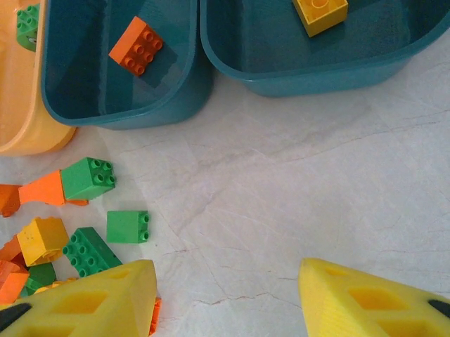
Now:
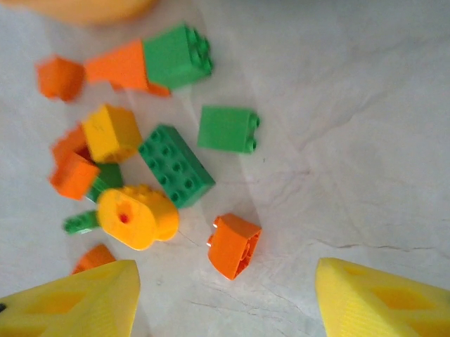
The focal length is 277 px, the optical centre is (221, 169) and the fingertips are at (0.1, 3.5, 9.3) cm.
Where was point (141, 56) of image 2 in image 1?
[59, 181]
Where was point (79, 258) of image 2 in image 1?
out of view
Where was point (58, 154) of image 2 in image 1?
out of view
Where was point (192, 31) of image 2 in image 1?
[93, 161]
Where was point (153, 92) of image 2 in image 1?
[75, 203]
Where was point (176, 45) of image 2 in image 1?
[82, 172]
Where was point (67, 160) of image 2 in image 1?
[1, 268]
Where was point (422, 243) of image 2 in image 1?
[261, 291]
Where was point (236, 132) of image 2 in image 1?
[131, 228]
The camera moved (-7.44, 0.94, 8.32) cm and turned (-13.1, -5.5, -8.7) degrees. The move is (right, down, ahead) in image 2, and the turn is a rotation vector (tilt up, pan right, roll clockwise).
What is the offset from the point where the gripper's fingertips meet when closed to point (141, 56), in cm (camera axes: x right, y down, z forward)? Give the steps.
In image 1: (59, 181)
Lens distortion: small
With the camera's turn undone = (59, 181) rotated by (13.1, 5.5, 8.7) degrees = (94, 96)
Shift in x = 94 - 141 = -47 px
Pixels from centre = 94 - 221 = -127 px
Depth = (focal length × move right - pixels from centre × move ahead) / shift = (277 × (-7.44) - (-127) × 8.32) / (-47) = (-2060.88 - (-1056.64)) / (-47) = -1004.24 / (-47) = 21.4 cm
Right of the camera = (x - centre x) × depth / focal length = (141 - 221) × 21.4 / 277 = -6.2 cm
Down from the camera = (y - centre y) × depth / focal length = (56 - 169) × 21.4 / 277 = -8.7 cm
Offset = (right, down, depth) - fingertips = (-6.2, -8.7, 21.4) - (0.1, 3.5, 9.3) = (-6.3, -12.2, 12.1) cm
Between the fingers? no
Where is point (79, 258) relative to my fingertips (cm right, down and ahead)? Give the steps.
In image 1: out of view, so can't triangulate
Depth ≈ 29.0 cm
Right of the camera ≈ -15.1 cm
Down from the camera ≈ 9.5 cm
Offset = (right, down, depth) - fingertips = (-15.1, 9.5, 29.0) - (0.1, 3.5, 9.3) = (-15.2, 6.0, 19.7) cm
Between the fingers? no
